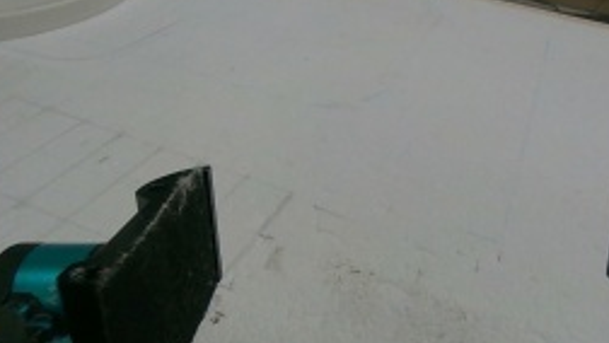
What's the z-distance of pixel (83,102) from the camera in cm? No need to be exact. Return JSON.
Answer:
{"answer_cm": 24}
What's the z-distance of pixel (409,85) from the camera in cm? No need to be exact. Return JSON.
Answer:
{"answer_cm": 26}
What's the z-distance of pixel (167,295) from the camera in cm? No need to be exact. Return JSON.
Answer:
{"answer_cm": 8}
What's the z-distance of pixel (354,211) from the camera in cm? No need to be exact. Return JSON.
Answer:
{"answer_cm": 19}
